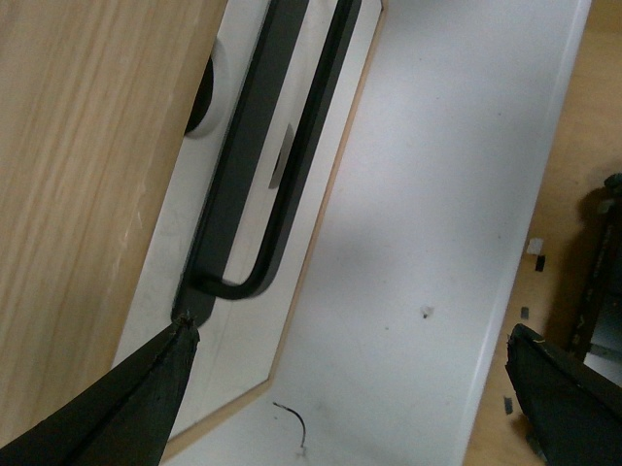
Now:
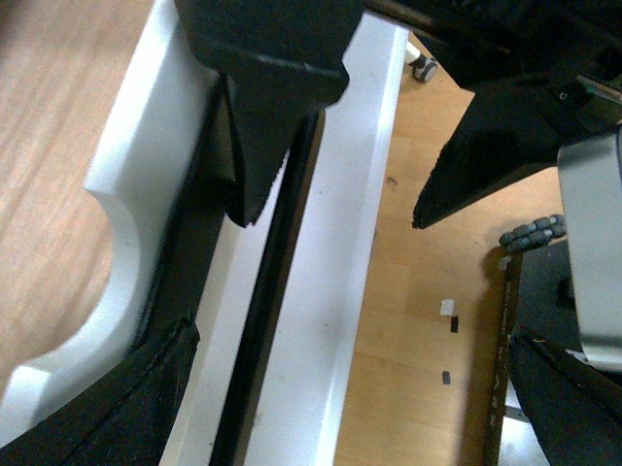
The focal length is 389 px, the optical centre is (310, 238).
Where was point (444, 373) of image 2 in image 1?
[523, 308]
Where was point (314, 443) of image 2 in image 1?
[480, 337]
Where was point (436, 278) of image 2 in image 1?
hidden
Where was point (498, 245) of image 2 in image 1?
[601, 186]
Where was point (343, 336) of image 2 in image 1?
[513, 248]
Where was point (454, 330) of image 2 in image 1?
[539, 269]
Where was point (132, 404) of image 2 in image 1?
on the gripper
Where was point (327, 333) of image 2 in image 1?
[497, 245]
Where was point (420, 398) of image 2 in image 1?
hidden
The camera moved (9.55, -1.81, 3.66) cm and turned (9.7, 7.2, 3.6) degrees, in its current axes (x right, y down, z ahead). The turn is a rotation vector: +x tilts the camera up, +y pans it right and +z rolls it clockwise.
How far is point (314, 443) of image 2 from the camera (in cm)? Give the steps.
Match in image 1: (480, 337)
Lens distortion: small
Corrected for the turn = (480, 337) rotated by (-9.7, -7.2, -3.6) degrees = (440, 395)
Disparity in x = 440 − 314 = 126 px
Pixels from centre = 440 − 310 = 130 px
Depth = (focal length × move right − pixels from centre × move ahead) / disparity = (389 × 9.55 − 130 × 3.66) / 126 = (3714.95 − 475.8) / 126 = 3239.15 / 126 = 25.7 cm
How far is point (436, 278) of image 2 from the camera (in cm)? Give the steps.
Match in image 1: hidden, so can't triangulate
Depth by eye ≈ 98.2 cm
